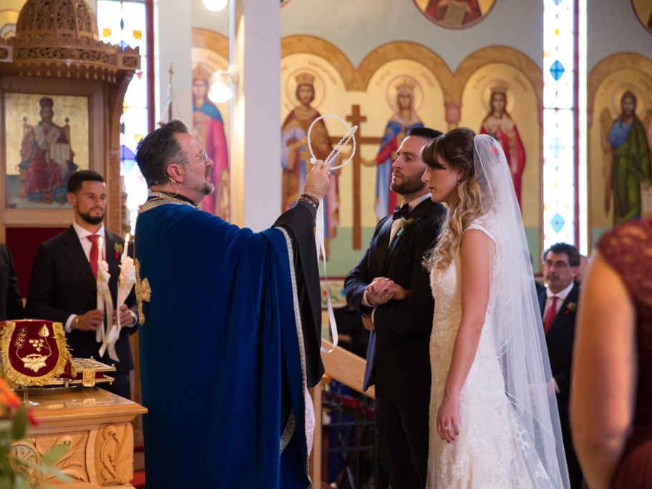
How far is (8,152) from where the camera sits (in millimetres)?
5805

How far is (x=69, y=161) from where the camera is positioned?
19.6ft

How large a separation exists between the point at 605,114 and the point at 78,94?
7.86 metres

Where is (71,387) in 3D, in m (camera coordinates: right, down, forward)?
(-0.99, 0.56, 2.77)

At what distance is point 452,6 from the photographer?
10.2 metres

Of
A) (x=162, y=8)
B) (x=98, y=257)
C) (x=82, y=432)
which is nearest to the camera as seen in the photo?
(x=82, y=432)

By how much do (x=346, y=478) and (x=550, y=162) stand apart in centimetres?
730

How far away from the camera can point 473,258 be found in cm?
268

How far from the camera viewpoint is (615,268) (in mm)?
1152

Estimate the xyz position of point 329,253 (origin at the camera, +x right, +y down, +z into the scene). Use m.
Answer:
(0.05, 0.12, 9.71)

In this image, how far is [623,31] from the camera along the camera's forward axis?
10761 millimetres

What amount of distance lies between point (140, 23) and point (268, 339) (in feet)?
24.6

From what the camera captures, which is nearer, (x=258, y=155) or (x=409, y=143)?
(x=409, y=143)

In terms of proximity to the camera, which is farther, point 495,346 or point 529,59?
point 529,59

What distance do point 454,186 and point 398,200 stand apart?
702 cm

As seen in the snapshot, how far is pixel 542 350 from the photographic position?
2901mm

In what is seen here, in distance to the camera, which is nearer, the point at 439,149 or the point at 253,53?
the point at 439,149

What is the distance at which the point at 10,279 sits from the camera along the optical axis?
4271 mm

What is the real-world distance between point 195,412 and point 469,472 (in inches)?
40.8

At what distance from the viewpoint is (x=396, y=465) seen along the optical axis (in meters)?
3.00

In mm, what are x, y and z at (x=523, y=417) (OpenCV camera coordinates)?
(766, 669, 2764)

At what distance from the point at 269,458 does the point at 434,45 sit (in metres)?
8.60

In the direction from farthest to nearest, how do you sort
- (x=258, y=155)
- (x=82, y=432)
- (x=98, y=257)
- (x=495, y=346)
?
(x=258, y=155)
(x=98, y=257)
(x=495, y=346)
(x=82, y=432)
